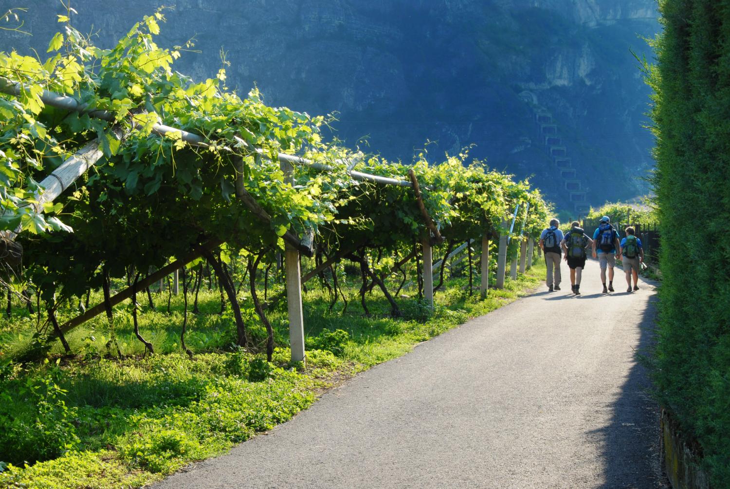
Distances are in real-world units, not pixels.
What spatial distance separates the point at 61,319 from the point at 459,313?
22.5 feet

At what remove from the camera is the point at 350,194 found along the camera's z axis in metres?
10.9

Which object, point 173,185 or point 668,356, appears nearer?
point 668,356

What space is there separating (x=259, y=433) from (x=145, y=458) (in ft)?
3.60

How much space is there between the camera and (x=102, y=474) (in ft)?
15.1

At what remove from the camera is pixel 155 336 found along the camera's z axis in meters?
9.09

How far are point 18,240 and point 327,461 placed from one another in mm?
4108

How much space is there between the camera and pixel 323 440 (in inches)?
216

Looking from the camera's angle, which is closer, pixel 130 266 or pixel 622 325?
pixel 130 266

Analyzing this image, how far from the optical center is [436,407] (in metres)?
6.39

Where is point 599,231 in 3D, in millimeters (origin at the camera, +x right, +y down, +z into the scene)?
(6354, -350, 18438)

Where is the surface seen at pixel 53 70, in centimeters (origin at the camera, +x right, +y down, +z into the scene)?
(-173, -96, 378)

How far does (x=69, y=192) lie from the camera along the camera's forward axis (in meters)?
5.85

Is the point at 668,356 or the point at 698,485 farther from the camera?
the point at 668,356

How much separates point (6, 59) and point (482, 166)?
14355 millimetres

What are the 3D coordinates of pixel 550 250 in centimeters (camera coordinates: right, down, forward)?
(497, 16, 1827)

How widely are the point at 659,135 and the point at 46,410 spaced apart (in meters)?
5.24

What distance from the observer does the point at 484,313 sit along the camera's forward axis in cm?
1347

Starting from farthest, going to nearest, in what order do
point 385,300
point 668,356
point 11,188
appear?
point 385,300 → point 668,356 → point 11,188

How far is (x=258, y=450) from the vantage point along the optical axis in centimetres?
528

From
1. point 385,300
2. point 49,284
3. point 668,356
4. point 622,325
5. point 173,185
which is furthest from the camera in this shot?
point 385,300

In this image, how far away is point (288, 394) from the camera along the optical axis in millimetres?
6656

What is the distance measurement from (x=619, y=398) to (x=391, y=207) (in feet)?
20.7
